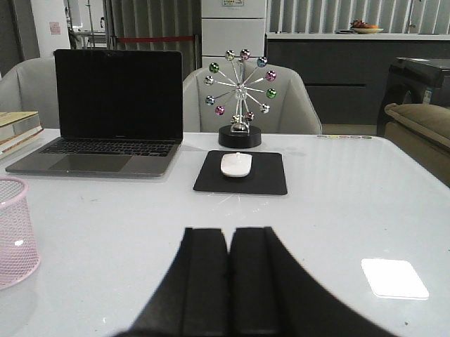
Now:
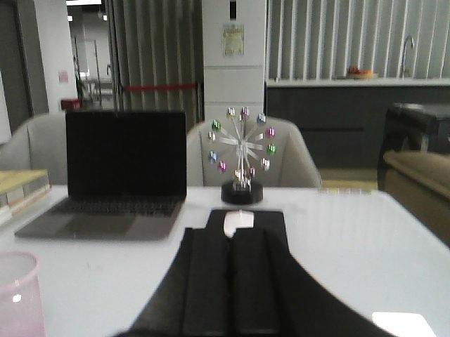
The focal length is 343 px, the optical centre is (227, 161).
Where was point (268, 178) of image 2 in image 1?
[267, 123]
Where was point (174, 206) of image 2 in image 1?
[170, 146]
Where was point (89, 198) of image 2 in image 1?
[83, 139]
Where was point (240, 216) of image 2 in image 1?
[237, 158]
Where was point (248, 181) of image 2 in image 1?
[247, 124]
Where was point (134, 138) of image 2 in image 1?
[128, 77]
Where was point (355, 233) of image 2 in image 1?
[354, 173]
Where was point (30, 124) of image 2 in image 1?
[19, 67]
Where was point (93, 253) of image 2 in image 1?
[87, 189]
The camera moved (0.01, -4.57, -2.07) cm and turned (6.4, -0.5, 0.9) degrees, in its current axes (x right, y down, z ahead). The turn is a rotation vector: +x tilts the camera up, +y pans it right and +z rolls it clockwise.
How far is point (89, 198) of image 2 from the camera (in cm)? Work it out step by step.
Same point in image 1: (83, 139)
Lens distortion: small
With the camera's turn undone = (83, 139) rotated by (-6.4, 0.5, -0.9) degrees = (87, 180)
Parallax in y = 180 − 198 = -18 px
Pixels from centre = 180 − 161 = 19 px
Depth = (focal length × move down − pixels from centre × move ahead) / parallax = (343 × (-4.57) − 19 × (-2.07)) / (-18) = (-1567.51 − (-39.33)) / (-18) = -1528.18 / (-18) = 84.9 cm
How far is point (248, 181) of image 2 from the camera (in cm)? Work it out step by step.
Same point in image 1: (247, 124)
Lens distortion: small
With the camera's turn undone = (247, 124) rotated by (-6.4, 0.5, -0.9) degrees = (250, 162)
Parallax in y = 162 − 181 = -19 px
Pixels from centre = 162 − 161 = 1 px
Depth = (focal length × move down − pixels from centre × move ahead) / parallax = (343 × (-4.57) − 1 × (-2.07)) / (-19) = (-1567.51 − (-2.07)) / (-19) = -1565.44 / (-19) = 82.4 cm
